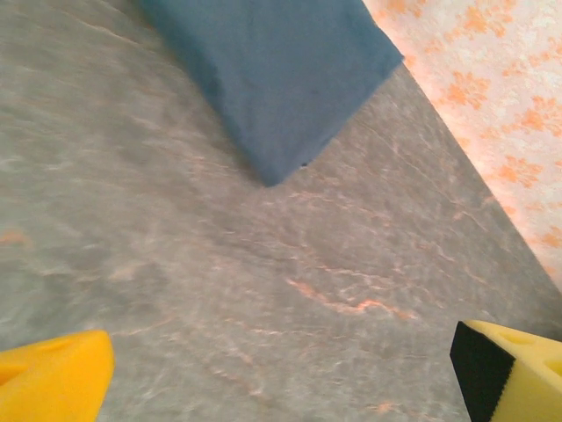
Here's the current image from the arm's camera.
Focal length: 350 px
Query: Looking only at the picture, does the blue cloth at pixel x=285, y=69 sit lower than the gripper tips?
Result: no
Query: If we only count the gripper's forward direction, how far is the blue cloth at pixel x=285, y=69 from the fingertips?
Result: roughly 0.273 metres
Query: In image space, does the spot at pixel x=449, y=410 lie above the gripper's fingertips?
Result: no
